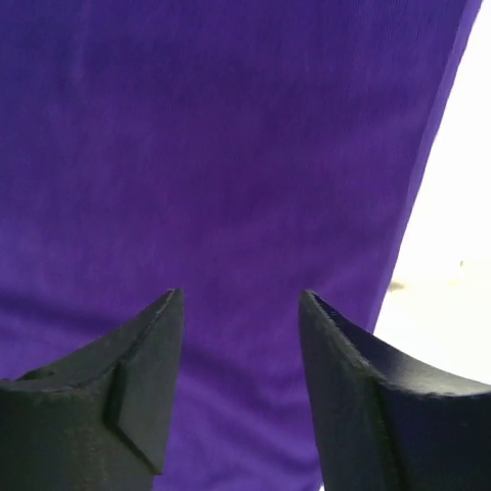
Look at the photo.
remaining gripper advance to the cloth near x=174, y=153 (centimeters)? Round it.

10cm

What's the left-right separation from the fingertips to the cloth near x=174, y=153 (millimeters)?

Left by 36mm

